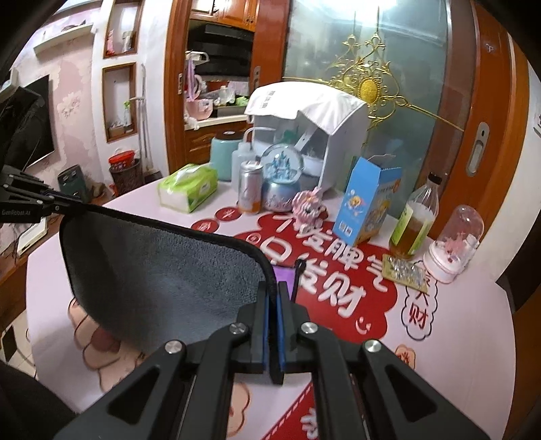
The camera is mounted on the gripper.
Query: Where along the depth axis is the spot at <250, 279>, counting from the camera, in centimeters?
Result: 13.3 cm
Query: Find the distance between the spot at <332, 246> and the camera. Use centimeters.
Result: 41.2 cm
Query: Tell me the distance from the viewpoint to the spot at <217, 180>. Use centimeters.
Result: 59.1 cm
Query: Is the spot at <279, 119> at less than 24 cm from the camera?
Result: No
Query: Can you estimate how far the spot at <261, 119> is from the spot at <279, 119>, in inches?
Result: 2.4 in
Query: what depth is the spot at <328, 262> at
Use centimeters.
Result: 37.7 cm
